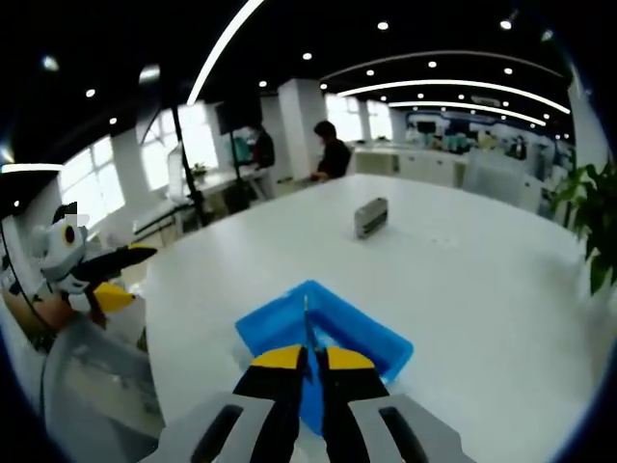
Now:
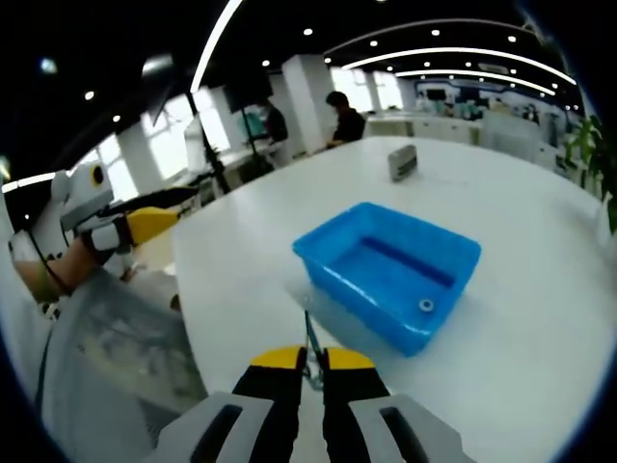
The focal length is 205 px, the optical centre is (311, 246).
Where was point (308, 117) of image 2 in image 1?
[297, 143]
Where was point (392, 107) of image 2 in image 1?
[382, 138]
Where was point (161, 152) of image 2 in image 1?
[151, 162]
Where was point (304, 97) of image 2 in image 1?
[295, 123]
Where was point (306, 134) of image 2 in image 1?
[294, 159]
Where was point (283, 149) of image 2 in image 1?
[268, 175]
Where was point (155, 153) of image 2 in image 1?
[145, 162]
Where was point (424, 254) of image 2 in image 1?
[362, 339]
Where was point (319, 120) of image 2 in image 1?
[308, 146]
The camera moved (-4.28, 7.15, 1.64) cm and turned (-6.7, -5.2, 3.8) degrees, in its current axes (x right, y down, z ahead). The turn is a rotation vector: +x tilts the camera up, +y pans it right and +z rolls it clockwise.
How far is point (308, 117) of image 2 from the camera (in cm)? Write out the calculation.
Match in image 1: (297, 143)
Lens distortion: too large to triangulate
Estimated depth ≈ 335.5 cm
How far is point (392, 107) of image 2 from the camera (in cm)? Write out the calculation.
Match in image 1: (382, 138)
Lens distortion: too large to triangulate
Estimated depth ≈ 392.3 cm
